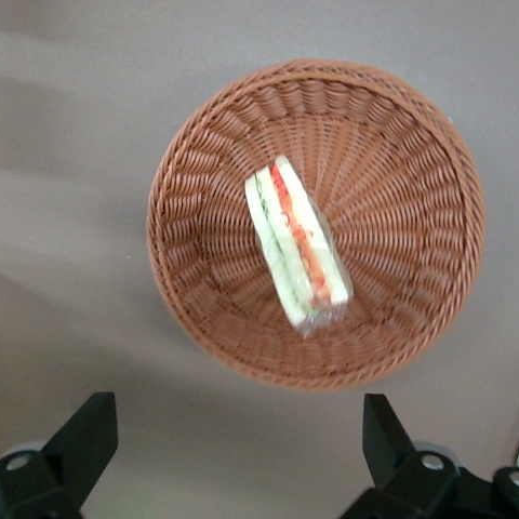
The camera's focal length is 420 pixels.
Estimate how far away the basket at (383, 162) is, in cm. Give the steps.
True size ≈ 28.7 cm
Edges: (149, 206), (482, 243)
Size in pixels = sqrt((482 - 149)^2 + (243 - 206)^2) = 335 px
Distance = focal length * true size / size in pixels = 420 * 28.7 / 335 = 36.0 cm
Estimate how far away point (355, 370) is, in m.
0.399
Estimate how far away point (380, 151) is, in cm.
38.3
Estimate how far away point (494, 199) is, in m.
0.402
